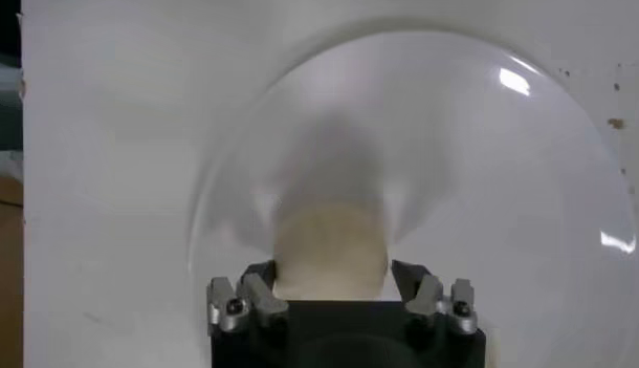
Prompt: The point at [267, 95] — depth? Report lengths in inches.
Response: 8.8 inches

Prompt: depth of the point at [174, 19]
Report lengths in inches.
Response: 9.5 inches

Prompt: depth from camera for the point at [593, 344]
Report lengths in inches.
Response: 10.0 inches

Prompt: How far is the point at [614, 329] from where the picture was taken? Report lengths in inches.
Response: 10.1 inches

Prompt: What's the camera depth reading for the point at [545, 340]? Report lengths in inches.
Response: 10.1 inches

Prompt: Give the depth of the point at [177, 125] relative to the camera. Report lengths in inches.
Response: 9.5 inches

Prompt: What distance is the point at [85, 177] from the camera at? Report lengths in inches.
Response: 9.3 inches

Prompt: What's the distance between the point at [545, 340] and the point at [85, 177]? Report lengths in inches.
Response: 14.0 inches

